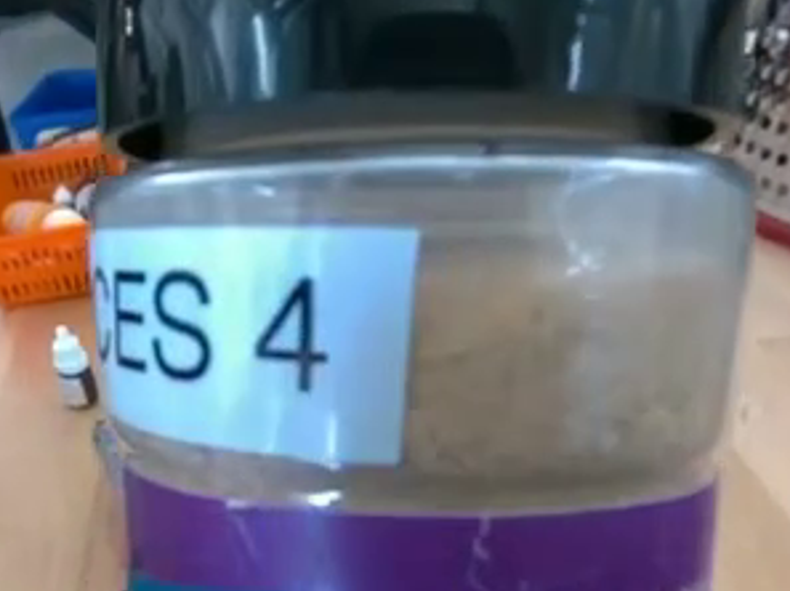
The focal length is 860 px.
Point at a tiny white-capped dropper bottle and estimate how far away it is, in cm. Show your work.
Position in the image: (81, 392)
Edges: (61, 325), (83, 405)
Apparent size = √((83 − 61)² + (405 − 325)²) = 83 px
Actual size ≈ 4.7 cm
Depth = focal length × actual size / apparent size = 860 × 4.7 / 83 = 48.7 cm
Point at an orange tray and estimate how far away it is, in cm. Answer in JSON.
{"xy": [33, 264], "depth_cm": 56.6}
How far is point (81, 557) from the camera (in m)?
0.400
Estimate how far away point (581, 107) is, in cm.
4.9
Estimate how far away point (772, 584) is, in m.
0.341
